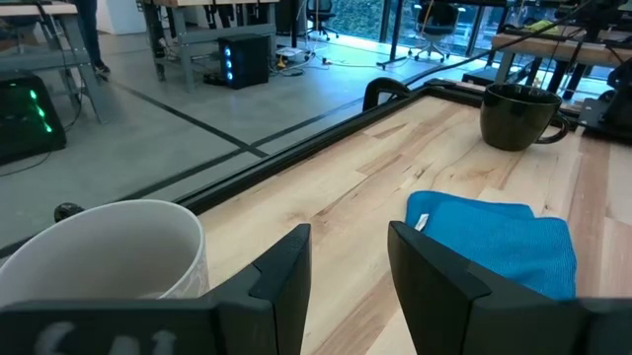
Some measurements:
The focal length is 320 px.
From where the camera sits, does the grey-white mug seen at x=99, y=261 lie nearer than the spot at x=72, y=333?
no
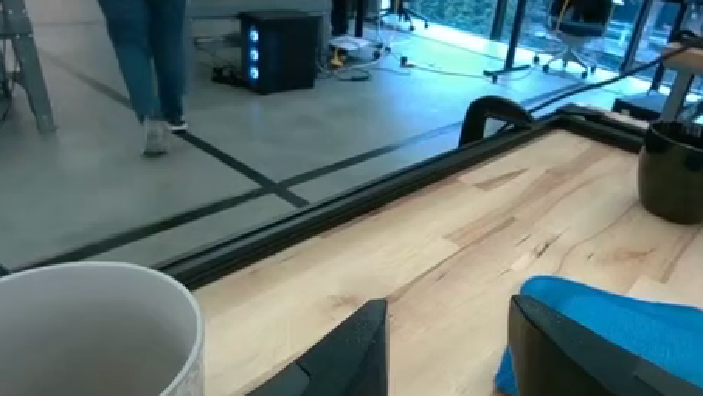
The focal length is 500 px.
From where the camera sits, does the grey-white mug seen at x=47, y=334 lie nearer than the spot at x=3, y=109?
yes
